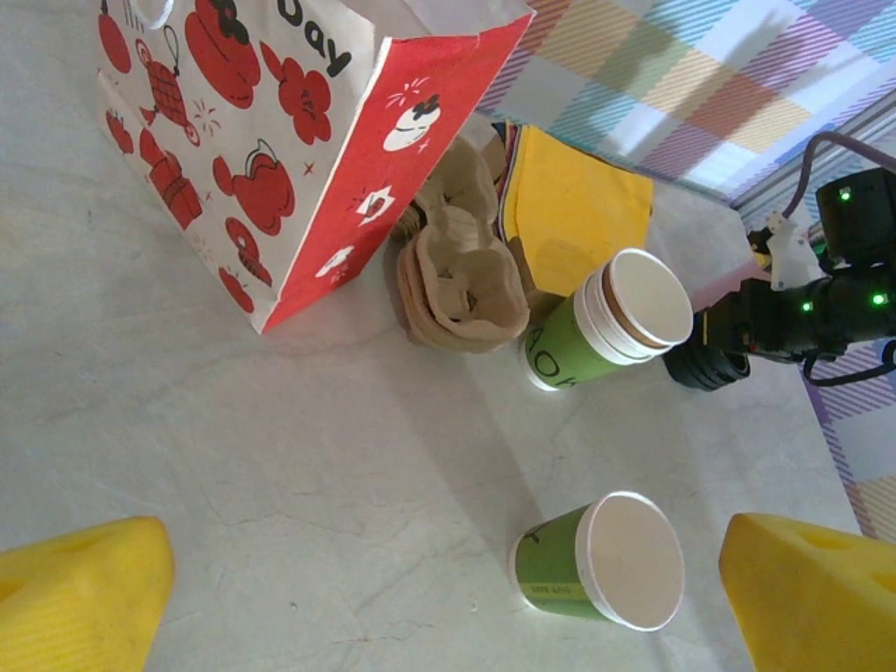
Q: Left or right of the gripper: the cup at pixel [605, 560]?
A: Right!
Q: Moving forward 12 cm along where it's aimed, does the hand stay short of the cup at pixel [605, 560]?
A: yes
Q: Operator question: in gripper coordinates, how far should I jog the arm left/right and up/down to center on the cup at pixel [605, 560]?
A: Right: 12.4 cm / down: 25.7 cm
